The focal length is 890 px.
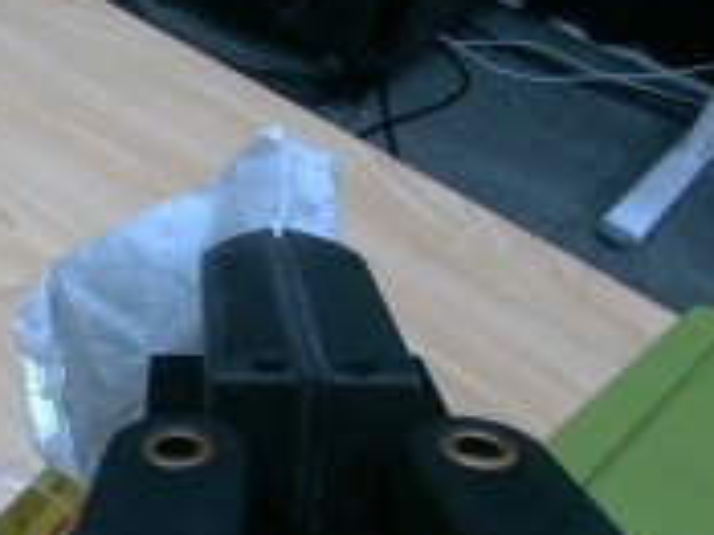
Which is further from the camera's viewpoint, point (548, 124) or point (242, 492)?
point (548, 124)

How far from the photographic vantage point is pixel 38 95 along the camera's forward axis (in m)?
0.469

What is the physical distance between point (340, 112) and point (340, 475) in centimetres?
171.7

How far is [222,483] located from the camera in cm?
6.8

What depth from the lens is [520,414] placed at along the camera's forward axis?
1.254ft

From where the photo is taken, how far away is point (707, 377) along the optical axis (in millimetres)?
231

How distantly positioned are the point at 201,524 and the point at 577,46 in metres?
2.224

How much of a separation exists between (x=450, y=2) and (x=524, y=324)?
155.9 centimetres

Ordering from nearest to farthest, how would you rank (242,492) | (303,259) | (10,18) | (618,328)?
(242,492)
(303,259)
(618,328)
(10,18)

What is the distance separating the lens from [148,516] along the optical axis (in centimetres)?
6.3

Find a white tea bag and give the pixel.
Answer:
(173, 287)

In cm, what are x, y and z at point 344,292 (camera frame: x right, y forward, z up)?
(-0.2, 10.4, -0.3)

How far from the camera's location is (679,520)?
0.195 metres

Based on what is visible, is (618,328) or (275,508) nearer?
(275,508)

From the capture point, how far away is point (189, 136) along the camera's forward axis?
0.477 metres

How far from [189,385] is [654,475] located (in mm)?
137

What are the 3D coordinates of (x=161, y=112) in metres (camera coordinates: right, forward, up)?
(-0.110, 0.488, 0.087)

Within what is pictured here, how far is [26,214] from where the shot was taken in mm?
395
